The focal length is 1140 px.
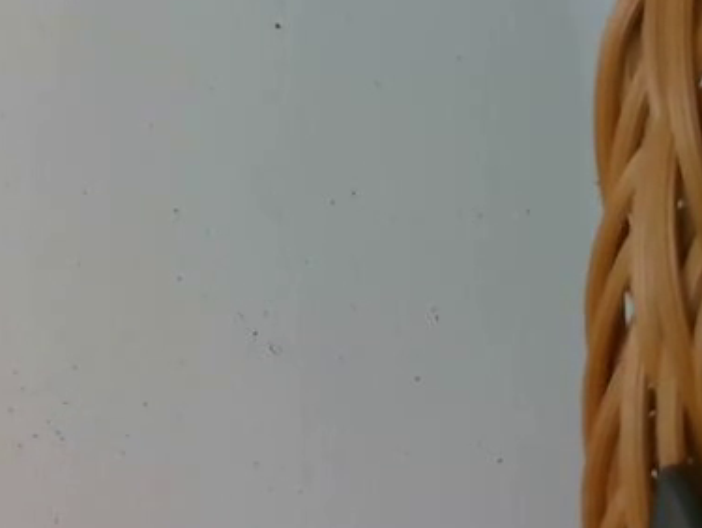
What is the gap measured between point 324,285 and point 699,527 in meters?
0.203

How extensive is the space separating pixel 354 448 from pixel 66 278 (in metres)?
0.087

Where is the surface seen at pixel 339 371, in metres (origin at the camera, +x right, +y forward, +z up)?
(-0.003, 0.300, -0.028)

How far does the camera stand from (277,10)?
293mm

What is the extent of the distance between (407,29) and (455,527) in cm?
13.5

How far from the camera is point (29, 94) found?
26.9 centimetres

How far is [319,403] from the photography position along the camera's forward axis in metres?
0.298

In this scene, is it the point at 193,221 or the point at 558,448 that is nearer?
the point at 193,221

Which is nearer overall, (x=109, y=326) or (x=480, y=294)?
(x=109, y=326)

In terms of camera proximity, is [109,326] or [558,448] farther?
[558,448]

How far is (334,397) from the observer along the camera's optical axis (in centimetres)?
29.9

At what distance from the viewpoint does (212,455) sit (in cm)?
28.7

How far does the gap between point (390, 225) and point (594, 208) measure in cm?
6.6

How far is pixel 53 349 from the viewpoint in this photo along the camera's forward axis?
27.2cm

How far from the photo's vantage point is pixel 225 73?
0.945ft

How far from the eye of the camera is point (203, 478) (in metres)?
0.286

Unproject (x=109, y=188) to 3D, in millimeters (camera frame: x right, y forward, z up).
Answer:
(-58, 277, 18)

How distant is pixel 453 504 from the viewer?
12.35 inches

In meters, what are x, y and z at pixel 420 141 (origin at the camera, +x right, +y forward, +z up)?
(0.019, 0.310, 0.033)
